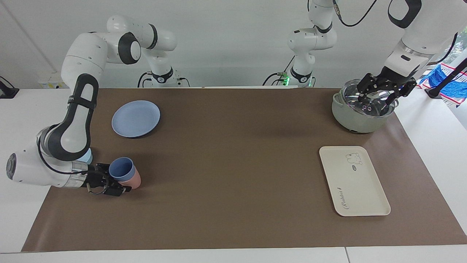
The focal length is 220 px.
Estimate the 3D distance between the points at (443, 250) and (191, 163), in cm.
98.7
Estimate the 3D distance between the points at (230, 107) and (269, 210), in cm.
54.9
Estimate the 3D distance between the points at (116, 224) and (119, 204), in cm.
7.6
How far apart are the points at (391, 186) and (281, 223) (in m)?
0.501
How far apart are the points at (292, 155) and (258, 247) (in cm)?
41.8
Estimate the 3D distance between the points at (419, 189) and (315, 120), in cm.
50.6
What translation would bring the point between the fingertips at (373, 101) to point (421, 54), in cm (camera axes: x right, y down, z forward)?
-0.8, -8.8, -19.8
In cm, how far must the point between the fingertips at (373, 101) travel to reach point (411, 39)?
23.3
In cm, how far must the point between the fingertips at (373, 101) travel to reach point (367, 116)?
27.2
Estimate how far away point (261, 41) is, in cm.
170.5
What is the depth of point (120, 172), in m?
0.854
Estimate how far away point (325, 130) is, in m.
1.083
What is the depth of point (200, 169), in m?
0.962
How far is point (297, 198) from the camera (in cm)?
89.5
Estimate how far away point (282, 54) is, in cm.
182.2
